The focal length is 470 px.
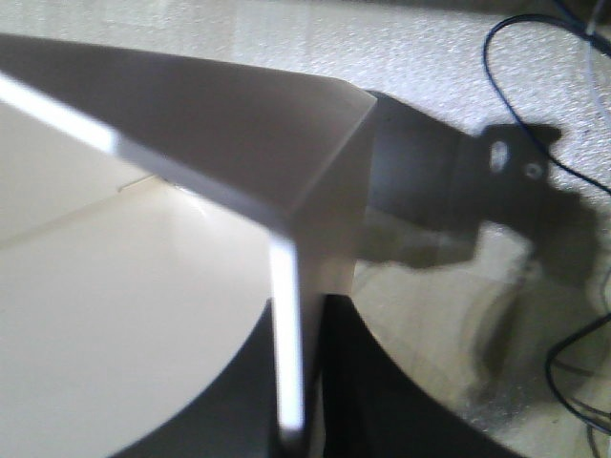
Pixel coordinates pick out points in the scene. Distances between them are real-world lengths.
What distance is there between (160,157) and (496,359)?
0.707 metres

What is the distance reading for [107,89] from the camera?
12.3 centimetres

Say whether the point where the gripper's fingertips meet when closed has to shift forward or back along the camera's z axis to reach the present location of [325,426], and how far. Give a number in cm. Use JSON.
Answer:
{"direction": "back", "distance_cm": 3.2}

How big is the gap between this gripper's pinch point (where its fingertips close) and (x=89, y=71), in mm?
95

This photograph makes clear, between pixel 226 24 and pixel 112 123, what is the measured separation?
717 millimetres

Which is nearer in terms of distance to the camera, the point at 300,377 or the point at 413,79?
the point at 300,377

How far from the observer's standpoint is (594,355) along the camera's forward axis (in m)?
0.637

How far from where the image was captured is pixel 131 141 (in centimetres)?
9.2

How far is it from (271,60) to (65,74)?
651 mm

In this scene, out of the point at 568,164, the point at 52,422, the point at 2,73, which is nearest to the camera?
the point at 2,73

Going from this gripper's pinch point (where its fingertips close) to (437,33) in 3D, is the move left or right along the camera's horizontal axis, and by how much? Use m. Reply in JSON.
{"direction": "right", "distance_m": 0.170}

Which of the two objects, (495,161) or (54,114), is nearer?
(54,114)

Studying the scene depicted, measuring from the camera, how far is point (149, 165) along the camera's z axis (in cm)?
9.0

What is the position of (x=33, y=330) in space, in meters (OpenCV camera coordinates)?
(-0.164, 0.071, 0.287)

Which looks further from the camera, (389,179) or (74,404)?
(389,179)

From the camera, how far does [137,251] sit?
45.0cm

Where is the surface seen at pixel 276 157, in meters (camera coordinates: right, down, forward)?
(-0.007, -0.014, 0.117)

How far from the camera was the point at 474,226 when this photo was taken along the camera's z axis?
679mm

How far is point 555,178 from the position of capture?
0.645m

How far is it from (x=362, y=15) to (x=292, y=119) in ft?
1.755

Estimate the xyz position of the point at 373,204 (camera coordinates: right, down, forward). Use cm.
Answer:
(10.1, -1.3, 70.4)

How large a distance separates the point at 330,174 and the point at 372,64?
572 mm

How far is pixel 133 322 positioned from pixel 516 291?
53.4 cm

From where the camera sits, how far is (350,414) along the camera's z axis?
0.068m

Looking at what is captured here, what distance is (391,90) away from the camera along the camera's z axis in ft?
2.164

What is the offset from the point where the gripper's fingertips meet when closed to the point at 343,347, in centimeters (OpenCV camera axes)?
(0.7, -0.4, -3.0)

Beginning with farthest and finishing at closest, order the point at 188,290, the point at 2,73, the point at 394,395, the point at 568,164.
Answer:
the point at 568,164 > the point at 188,290 > the point at 2,73 > the point at 394,395
